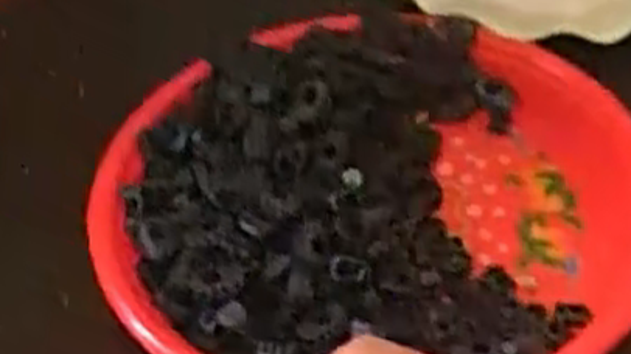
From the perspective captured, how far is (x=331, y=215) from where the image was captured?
0.513 meters

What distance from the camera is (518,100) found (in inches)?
21.94

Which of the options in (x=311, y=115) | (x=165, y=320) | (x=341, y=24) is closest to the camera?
(x=165, y=320)

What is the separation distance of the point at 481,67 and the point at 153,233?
0.592 feet

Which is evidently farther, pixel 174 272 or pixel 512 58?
pixel 512 58

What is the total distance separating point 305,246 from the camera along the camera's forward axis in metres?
0.495

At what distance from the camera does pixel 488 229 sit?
0.532 meters

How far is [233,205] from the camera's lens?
508 mm

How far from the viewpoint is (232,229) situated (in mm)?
500

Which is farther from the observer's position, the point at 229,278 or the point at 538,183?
the point at 538,183

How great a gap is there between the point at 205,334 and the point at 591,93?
0.678 feet

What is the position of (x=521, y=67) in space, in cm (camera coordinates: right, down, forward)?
(9.6, -5.1, 55.7)

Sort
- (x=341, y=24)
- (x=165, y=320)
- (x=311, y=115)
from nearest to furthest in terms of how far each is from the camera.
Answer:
(x=165, y=320) → (x=311, y=115) → (x=341, y=24)

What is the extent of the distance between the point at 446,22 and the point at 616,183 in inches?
5.00

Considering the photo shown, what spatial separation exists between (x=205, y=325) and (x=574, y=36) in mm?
253

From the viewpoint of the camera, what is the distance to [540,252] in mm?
520

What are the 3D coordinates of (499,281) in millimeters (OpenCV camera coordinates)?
(78, 44, 499)

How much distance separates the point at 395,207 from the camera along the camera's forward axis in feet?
1.700

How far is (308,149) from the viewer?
0.529 m

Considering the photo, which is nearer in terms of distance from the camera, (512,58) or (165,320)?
(165,320)

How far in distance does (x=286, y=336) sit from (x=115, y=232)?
94mm

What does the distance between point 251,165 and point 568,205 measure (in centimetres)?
14.2

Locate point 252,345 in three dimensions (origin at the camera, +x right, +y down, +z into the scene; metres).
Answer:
(-0.024, 0.064, 0.458)
